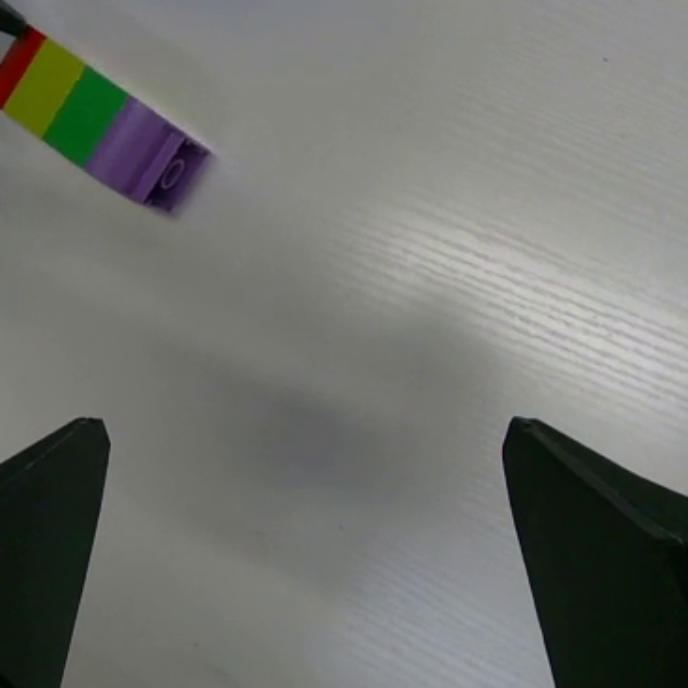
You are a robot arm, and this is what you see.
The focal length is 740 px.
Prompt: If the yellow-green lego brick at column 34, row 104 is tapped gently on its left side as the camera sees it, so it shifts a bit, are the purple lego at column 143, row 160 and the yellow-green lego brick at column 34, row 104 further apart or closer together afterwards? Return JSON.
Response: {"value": "closer together"}

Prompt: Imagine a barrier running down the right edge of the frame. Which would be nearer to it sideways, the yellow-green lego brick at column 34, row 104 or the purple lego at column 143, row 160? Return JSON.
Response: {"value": "the purple lego"}

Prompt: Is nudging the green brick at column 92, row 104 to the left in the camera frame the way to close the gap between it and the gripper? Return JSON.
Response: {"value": "no"}

